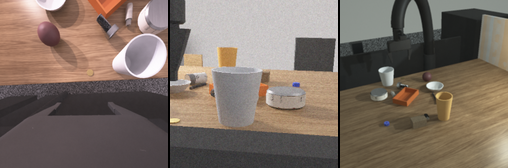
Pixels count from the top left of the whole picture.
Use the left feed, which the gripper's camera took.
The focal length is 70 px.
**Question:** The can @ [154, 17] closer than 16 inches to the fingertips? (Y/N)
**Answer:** Y

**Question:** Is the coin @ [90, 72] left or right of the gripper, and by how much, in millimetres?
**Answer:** 18 millimetres to the right

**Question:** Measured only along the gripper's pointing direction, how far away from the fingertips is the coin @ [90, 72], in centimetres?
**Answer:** 8.3 centimetres

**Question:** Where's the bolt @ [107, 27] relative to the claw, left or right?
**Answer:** right

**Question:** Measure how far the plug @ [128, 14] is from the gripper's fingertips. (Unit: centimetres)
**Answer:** 28.0 centimetres

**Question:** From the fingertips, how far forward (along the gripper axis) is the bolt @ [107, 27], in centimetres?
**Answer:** 5.9 centimetres

